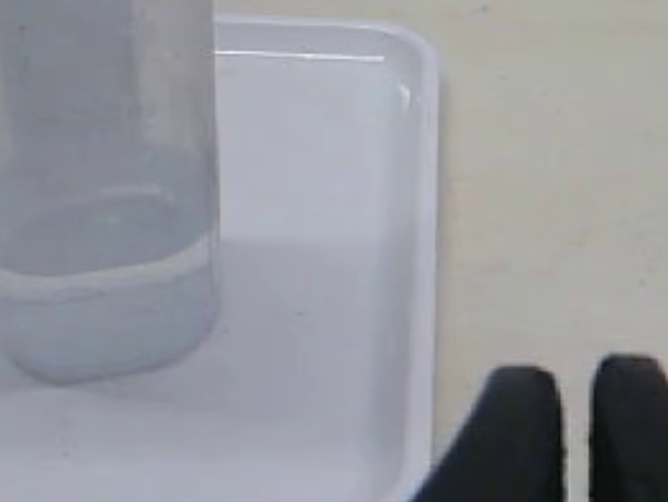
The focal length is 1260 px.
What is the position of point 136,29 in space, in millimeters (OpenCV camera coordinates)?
(-47, -53, 311)

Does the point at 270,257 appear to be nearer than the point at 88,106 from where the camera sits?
No

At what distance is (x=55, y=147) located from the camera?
330mm

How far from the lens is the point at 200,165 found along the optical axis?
1.176ft

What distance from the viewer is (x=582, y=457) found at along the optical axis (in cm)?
11.9

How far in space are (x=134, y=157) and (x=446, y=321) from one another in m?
0.117

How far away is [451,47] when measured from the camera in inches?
21.14

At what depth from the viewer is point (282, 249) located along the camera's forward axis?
43.3 centimetres

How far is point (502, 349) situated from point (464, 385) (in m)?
0.020

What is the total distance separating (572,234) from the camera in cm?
43.5

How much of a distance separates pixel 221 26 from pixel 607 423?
1.472ft

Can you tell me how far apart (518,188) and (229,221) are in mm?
104

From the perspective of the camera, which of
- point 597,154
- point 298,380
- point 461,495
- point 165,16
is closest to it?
point 461,495

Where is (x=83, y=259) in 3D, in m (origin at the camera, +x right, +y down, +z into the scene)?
(-0.067, 0.002, 0.361)

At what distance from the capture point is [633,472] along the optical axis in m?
0.091

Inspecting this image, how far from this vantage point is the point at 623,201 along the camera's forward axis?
1.479 ft

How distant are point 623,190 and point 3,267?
0.216m

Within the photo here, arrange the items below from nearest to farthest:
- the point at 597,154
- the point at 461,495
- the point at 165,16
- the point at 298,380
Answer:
1. the point at 461,495
2. the point at 165,16
3. the point at 298,380
4. the point at 597,154

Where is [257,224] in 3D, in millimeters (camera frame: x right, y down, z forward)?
(-26, -9, 444)

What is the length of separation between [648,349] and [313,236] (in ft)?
0.398

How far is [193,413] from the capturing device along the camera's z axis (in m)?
0.378

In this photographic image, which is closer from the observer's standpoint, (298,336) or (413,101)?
(298,336)

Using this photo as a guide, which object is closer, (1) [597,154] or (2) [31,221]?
(2) [31,221]
